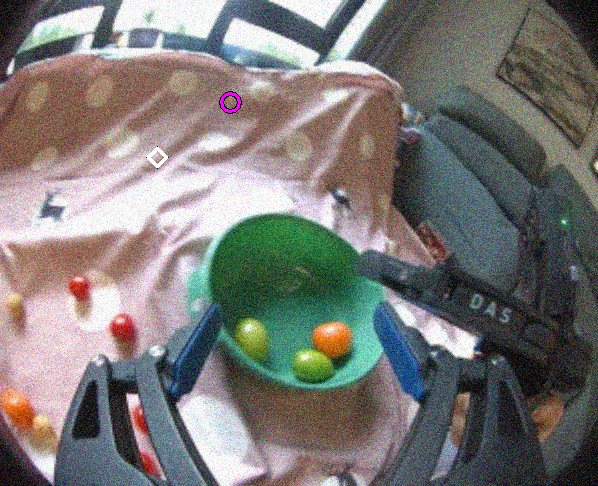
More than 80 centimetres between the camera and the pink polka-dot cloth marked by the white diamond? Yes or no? No
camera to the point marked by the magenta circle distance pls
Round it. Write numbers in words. Forty-five centimetres
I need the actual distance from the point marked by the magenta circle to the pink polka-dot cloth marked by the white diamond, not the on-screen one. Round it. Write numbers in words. Twenty-three centimetres
